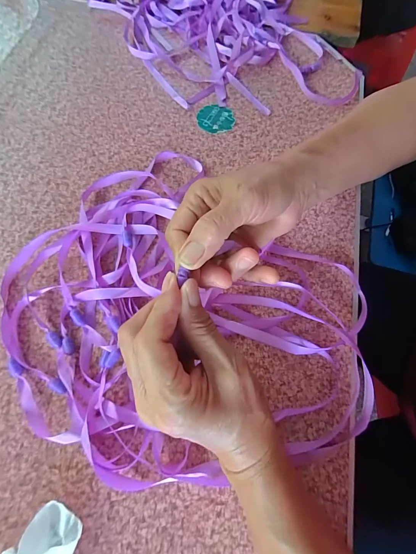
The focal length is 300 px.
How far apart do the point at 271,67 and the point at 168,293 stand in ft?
1.162

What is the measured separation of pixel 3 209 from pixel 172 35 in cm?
31.3

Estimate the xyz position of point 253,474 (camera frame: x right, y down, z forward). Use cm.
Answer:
(3.1, 12.5, 20.1)

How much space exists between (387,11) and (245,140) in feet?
2.432

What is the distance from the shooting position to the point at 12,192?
332 millimetres

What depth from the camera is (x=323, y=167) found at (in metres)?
0.239

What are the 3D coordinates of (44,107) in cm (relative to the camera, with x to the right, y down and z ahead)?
(-19.7, -21.0, 36.1)

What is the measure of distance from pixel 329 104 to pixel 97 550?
49.2cm

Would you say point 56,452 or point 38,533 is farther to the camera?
point 56,452

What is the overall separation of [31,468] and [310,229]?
0.325m

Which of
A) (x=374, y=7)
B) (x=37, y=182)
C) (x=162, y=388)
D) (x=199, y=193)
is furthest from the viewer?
(x=374, y=7)

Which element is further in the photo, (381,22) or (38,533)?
(381,22)

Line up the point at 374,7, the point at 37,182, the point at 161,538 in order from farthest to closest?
the point at 374,7 → the point at 37,182 → the point at 161,538

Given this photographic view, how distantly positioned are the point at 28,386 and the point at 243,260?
219 millimetres

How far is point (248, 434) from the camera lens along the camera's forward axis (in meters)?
0.195

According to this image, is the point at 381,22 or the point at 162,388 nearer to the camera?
the point at 162,388

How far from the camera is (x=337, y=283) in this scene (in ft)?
0.952

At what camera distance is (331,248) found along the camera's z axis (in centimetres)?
30.0

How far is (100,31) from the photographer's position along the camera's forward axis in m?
0.392

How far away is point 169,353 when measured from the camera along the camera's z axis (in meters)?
0.174

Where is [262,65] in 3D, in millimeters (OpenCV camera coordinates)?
(74, -281, 360)

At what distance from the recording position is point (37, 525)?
239 mm

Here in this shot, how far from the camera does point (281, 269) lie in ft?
0.972
